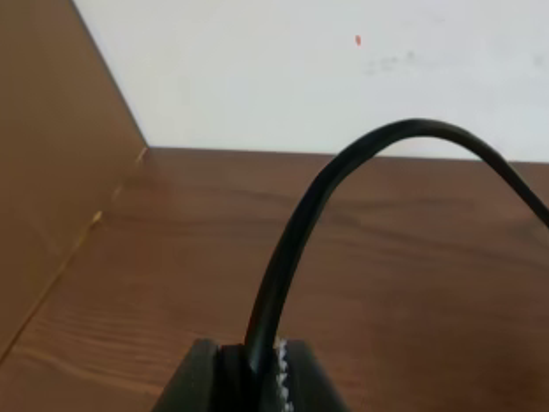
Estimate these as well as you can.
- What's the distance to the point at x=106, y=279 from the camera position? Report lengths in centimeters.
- 69.9 cm
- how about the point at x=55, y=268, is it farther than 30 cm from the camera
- yes
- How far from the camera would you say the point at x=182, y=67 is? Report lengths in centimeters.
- 72.4 cm
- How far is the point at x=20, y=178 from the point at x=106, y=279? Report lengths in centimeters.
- 15.8 cm
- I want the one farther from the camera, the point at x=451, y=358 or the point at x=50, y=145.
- the point at x=50, y=145
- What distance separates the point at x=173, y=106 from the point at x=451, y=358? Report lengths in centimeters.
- 48.0 cm
